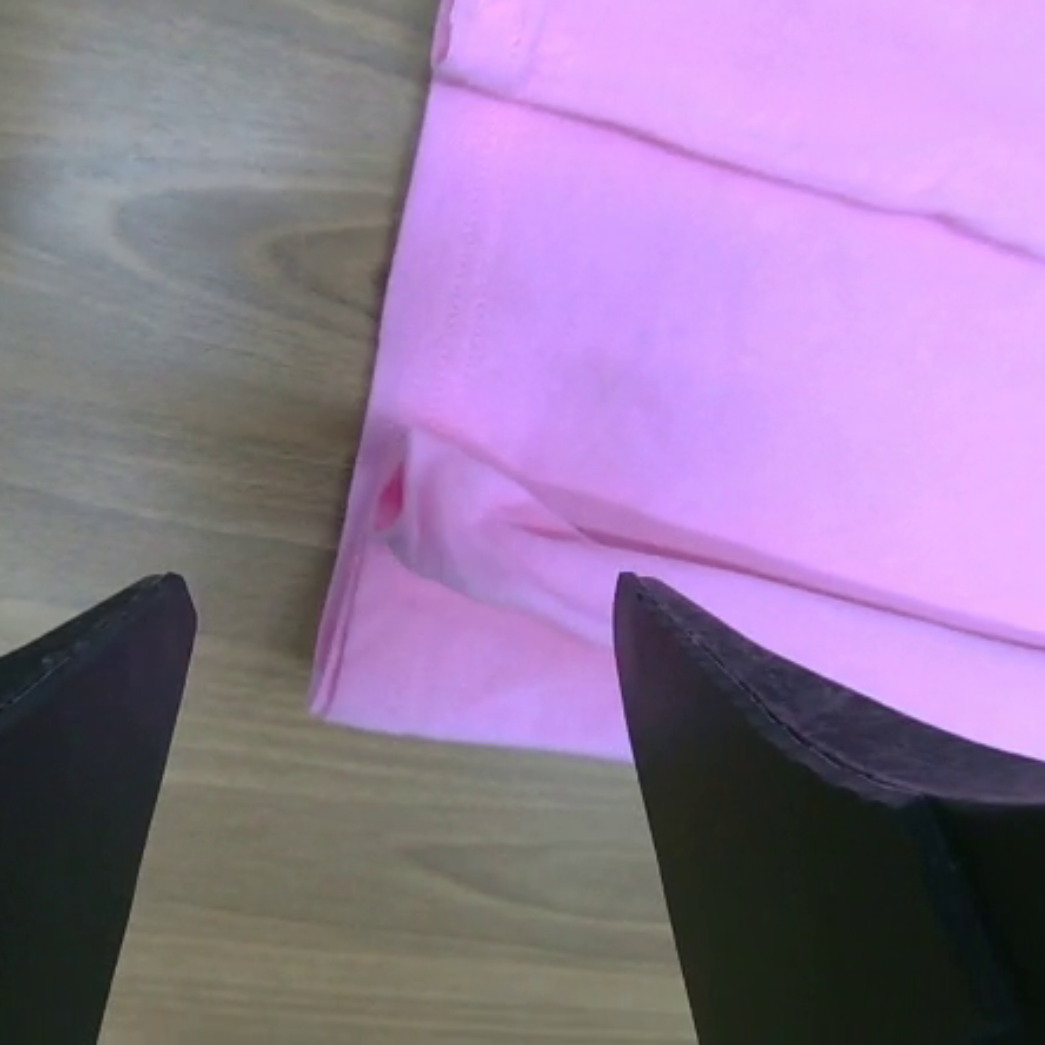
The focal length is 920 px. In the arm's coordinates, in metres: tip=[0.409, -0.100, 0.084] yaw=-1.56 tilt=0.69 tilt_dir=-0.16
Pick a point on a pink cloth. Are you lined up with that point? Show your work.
Pink cloth: at (784, 314)
Going straight down, the gripper lands at: (373, 501)
Error right in the image ≈ 0.099 m
Error up in the image ≈ 0.042 m
Image right, in the arm's axes = (cos(yaw), sin(yaw)) = (cos(-1.56), sin(-1.56)) = (0.011, -1.000)
Image up, in the arm's axes = (-sin(yaw), cos(yaw)) = (1.000, 0.011)
Move = error right × image right + error up × image up = 0.099 × (0.011, -1.000) + 0.042 × (1.000, 0.011) = (0.043, -0.099) m
New position = tip + move = (0.409, -0.100) + (0.043, -0.099) = (0.452, -0.199) m
Distance to move = √(0.043² + (-0.099)²) = 0.108 m
Lined up (within 0.02 m)? 0.108 ≥ 0.02, so no
